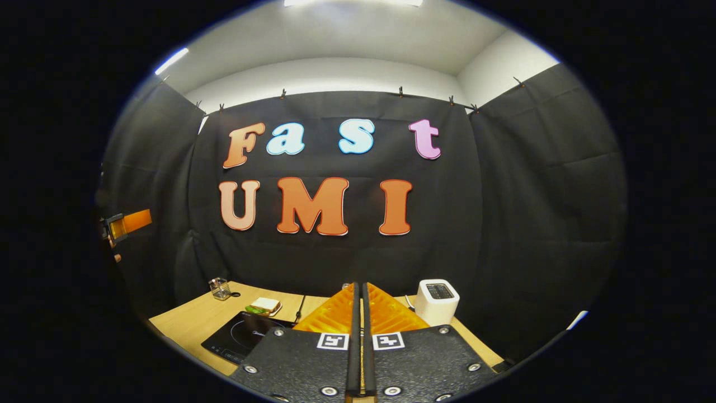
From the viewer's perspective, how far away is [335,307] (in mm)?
95

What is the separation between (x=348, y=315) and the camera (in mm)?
85
